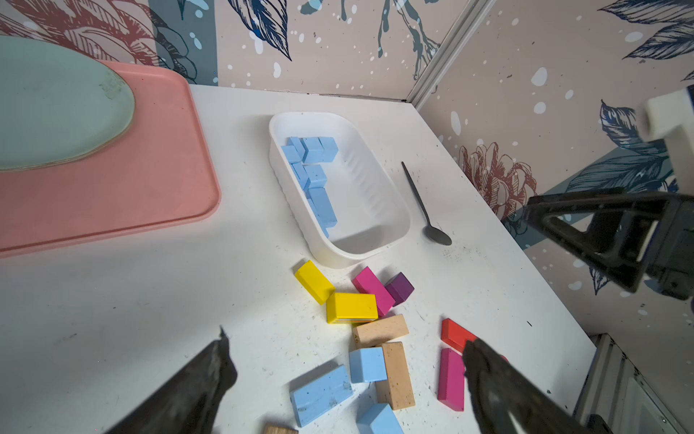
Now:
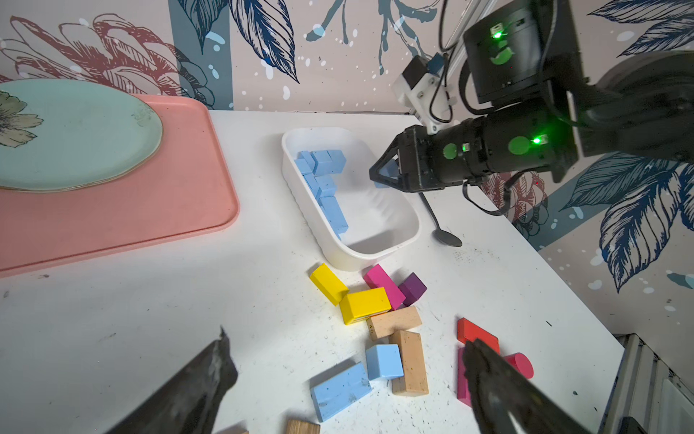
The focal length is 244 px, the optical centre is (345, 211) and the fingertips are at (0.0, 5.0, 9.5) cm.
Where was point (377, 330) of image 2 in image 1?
[362, 336]
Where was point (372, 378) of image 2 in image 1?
[354, 381]
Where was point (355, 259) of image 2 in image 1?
[343, 258]
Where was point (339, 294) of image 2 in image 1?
[325, 292]
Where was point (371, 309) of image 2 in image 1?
[358, 314]
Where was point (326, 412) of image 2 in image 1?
[306, 418]
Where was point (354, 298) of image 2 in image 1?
[341, 299]
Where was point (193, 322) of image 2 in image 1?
[167, 322]
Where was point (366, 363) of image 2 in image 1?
[349, 366]
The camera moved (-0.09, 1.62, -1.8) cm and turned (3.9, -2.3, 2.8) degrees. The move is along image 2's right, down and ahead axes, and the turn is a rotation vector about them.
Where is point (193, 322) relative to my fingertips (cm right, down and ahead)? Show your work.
Same point in image 1: (167, 322)
Lens distortion: small
Corrected for the turn = (167, 322) rotated by (-3.9, 2.3, -2.8) degrees = (182, 348)
Disparity in y = 348 - 322 = 26 px
Pixels from centre = 348 - 211 = 137 px
Depth = (focal length * move down - pixels from centre * move ahead) / disparity = (244 * 1.62 - 137 * (-1.8)) / 26 = (395.28 - (-246.6)) / 26 = 641.88 / 26 = 24.7 cm
Right of the camera ~ -15.4 cm
Down from the camera ~ 10.5 cm
From the fingertips = (right, down, depth) - fingertips = (-15.4, 10.5, 24.7) - (0.0, 5.0, 9.5) = (-15.4, 5.5, 15.2) cm
Is that point where the fingertips would close? no
